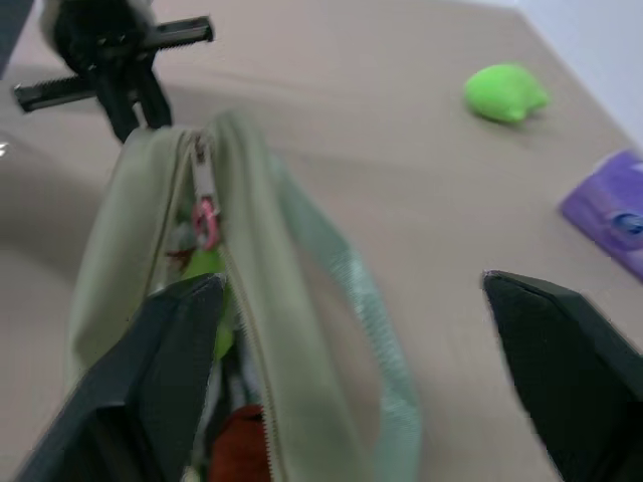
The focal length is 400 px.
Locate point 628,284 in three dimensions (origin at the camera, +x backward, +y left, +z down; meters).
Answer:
(-0.402, -0.321, 0.045)

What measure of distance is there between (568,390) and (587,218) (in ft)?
1.473

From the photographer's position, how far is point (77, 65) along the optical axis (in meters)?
0.225

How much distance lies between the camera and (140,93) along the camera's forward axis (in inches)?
8.85

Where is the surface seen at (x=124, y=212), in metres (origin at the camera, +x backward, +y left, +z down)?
(-0.159, 0.078, -0.012)

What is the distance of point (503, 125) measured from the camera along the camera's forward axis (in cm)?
52.4

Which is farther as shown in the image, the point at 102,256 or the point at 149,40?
the point at 149,40

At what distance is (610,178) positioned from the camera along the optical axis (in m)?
0.426

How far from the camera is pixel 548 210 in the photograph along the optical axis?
0.448 m

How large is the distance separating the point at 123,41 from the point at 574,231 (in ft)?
1.522

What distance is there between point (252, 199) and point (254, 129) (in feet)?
0.124

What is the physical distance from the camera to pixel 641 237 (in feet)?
1.327

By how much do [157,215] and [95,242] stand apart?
2.6 centimetres

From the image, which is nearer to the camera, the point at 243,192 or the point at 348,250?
the point at 243,192

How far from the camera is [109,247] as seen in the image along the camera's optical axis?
0.156 metres

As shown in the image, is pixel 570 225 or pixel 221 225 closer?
pixel 221 225

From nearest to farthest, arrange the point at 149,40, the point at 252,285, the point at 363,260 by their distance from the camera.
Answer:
the point at 252,285
the point at 149,40
the point at 363,260

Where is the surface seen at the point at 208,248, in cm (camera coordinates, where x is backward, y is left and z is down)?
(-16.2, 4.4, 0.3)

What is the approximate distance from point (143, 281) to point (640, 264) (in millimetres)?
477

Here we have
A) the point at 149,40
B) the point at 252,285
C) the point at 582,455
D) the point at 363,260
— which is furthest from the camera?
the point at 363,260

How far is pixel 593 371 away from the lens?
0.065 m

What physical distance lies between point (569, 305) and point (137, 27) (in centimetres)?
25.0

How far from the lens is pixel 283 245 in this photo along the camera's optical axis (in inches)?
6.31
